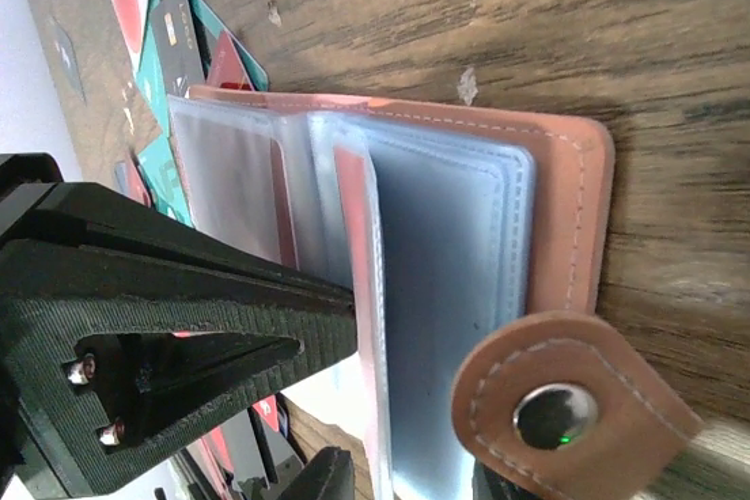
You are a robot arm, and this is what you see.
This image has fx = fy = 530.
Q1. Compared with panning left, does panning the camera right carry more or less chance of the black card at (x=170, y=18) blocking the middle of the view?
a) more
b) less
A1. b

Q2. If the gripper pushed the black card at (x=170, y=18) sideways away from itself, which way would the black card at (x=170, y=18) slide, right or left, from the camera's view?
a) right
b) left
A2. b

